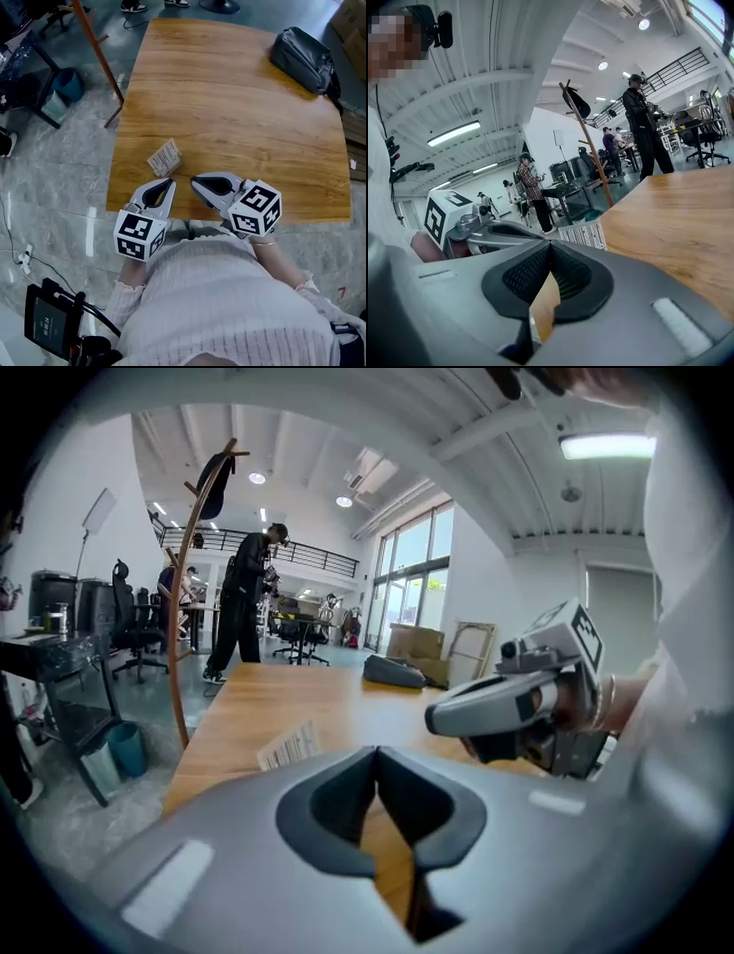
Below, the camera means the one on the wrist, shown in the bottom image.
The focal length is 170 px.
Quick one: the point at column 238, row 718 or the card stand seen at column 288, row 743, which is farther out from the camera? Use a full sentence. Looking at the card stand seen at column 288, row 743 and the point at column 238, row 718, the one further back is the point at column 238, row 718.
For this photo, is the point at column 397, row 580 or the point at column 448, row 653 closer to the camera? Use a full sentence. Of the point at column 397, row 580 and the point at column 448, row 653, the shallower in depth is the point at column 448, row 653.
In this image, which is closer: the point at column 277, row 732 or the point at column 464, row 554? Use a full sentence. Comparing the point at column 277, row 732 with the point at column 464, row 554, the nearer to the camera is the point at column 277, row 732.
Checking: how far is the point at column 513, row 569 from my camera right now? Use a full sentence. Measured from the camera, the point at column 513, row 569 is 6.7 ft away.
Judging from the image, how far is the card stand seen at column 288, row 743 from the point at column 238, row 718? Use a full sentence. The actual distance between the card stand seen at column 288, row 743 and the point at column 238, row 718 is close to 1.0 ft.
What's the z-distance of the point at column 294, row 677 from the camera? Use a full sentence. The distance from the camera to the point at column 294, row 677 is 2.3 ft.
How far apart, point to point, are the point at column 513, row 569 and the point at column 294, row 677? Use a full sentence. As the crow flies, the point at column 513, row 569 to the point at column 294, row 677 is 10.6 ft.
